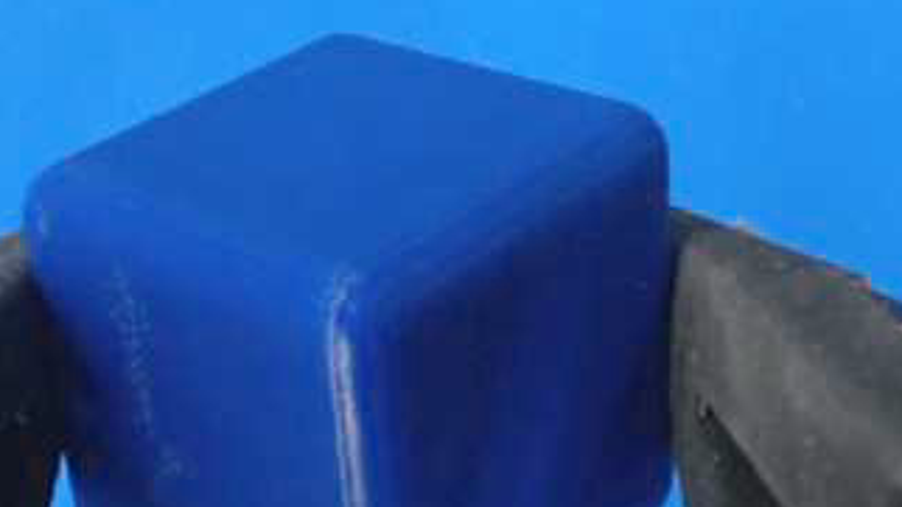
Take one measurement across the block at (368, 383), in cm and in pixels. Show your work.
Physical size ≈ 4.6 cm
Edge pixels: (77, 383), (668, 383)
Size in pixels = 668 - 77 = 591 px
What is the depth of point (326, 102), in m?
0.145
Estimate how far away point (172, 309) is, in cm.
12.6
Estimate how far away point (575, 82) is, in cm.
27.7
